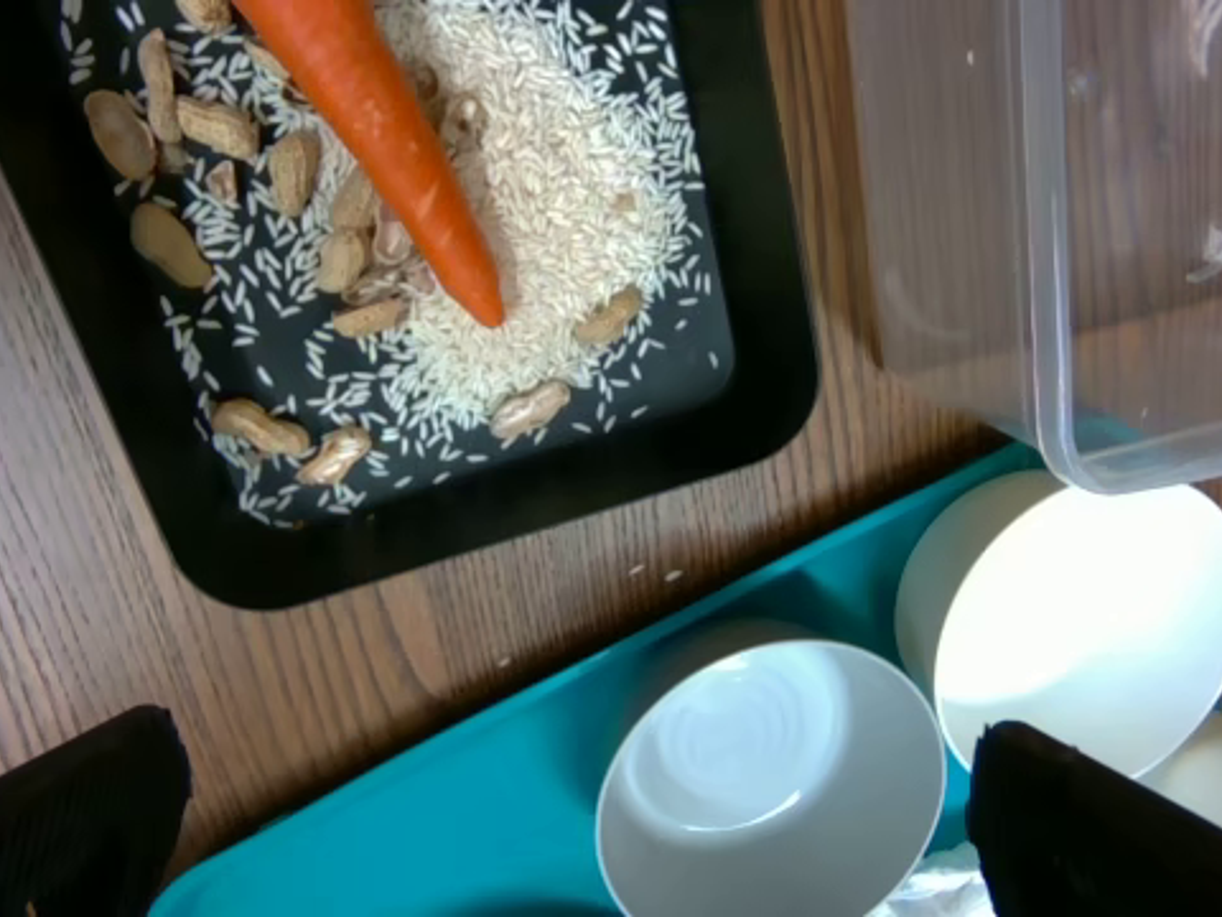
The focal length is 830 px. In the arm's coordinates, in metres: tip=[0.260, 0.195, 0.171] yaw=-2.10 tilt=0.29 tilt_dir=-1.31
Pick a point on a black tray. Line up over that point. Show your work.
Black tray: at (263, 569)
Where the gripper would land: (464, 428)
Offset right in the image ≈ -0.060 m
Offset up in the image ≈ -0.036 m
Image right, in the arm's axes = (cos(yaw), sin(yaw)) = (cos(-2.10), sin(-2.10)) = (-0.505, -0.863)
Image up, in the arm's axes = (-sin(yaw), cos(yaw)) = (0.863, -0.505)
Move = offset right × image right + offset up × image up = -0.060 × (-0.505, -0.863) + (-0.036) × (0.863, -0.505) = (-0.001, 0.070) m
Target = tip + move = (0.260, 0.195) + (-0.001, 0.070) = (0.259, 0.265) m
Length of the move = √((-0.001)² + 0.070²) = 0.070 m
Lined up already (within 0.02 m)? 0.070 ≥ 0.02, so no
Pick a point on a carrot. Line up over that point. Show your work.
Carrot: at (332, 36)
Where the gripper would land: (464, 428)
Offset right in the image ≈ -0.032 m
Offset up in the image ≈ 0.105 m
Image right, in the arm's axes = (cos(yaw), sin(yaw)) = (cos(-2.10), sin(-2.10)) = (-0.505, -0.863)
Image up, in the arm's axes = (-sin(yaw), cos(yaw)) = (0.863, -0.505)
Move = offset right × image right + offset up × image up = -0.032 × (-0.505, -0.863) + 0.105 × (0.863, -0.505) = (0.107, -0.025) m
Target = tip + move = (0.260, 0.195) + (0.107, -0.025) = (0.367, 0.170) m
Length of the move = √(0.107² + (-0.025)²) = 0.110 m
Lined up already (within 0.02 m)? 0.110 ≥ 0.02, so no
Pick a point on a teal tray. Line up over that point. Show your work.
Teal tray: at (451, 836)
Where the gripper would land: (464, 428)
Offset right in the image ≈ -0.008 m
Offset up in the image ≈ -0.153 m
Image right, in the arm's axes = (cos(yaw), sin(yaw)) = (cos(-2.10), sin(-2.10)) = (-0.505, -0.863)
Image up, in the arm's axes = (-sin(yaw), cos(yaw)) = (0.863, -0.505)
Move = offset right × image right + offset up × image up = -0.008 × (-0.505, -0.863) + (-0.153) × (0.863, -0.505) = (-0.128, 0.084) m
Target = tip + move = (0.260, 0.195) + (-0.128, 0.084) = (0.132, 0.279) m
Length of the move = √((-0.128)² + 0.084²) = 0.153 m
Lined up already (within 0.02 m)? 0.153 ≥ 0.02, so no
